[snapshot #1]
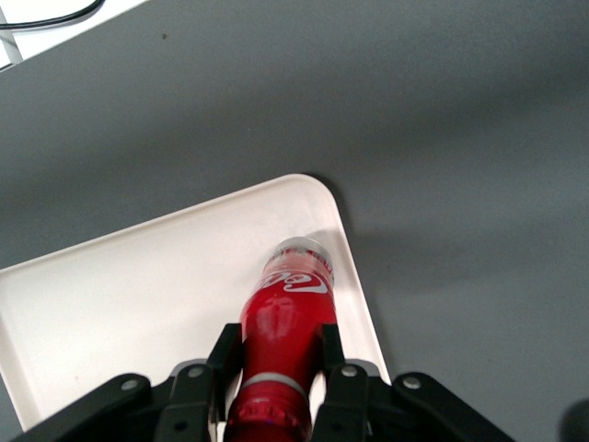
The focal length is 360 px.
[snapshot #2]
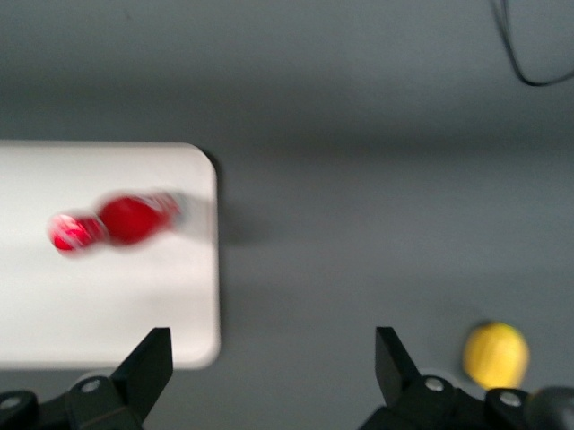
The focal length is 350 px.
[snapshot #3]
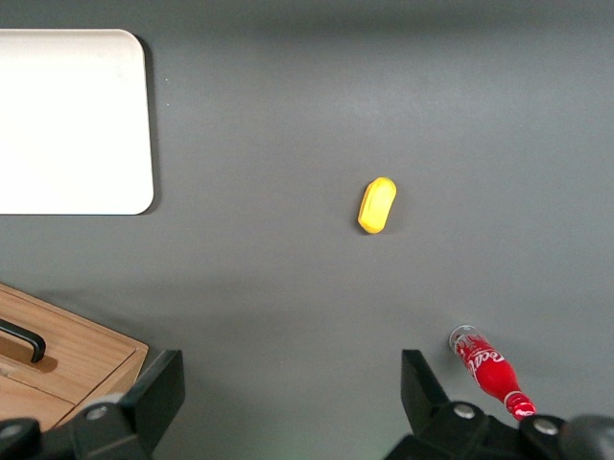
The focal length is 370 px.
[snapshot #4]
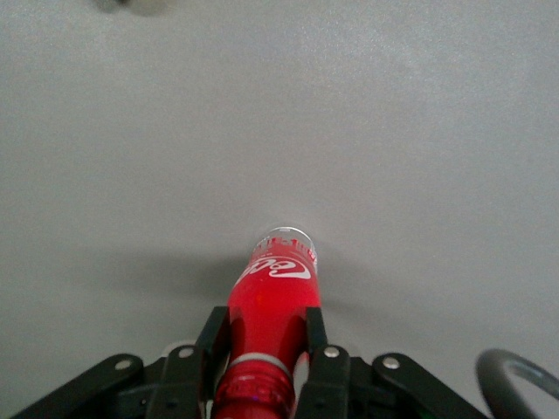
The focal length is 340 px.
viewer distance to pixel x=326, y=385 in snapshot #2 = 43.7 cm
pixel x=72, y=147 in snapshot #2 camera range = 39.6 cm
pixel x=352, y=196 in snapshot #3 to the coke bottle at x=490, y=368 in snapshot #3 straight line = 30.3 cm
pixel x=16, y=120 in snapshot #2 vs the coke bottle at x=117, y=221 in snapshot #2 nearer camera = The coke bottle at x=117, y=221 in snapshot #2
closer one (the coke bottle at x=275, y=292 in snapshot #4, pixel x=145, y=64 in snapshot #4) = The coke bottle at x=275, y=292 in snapshot #4
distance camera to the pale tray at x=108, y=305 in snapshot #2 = 41.7 cm
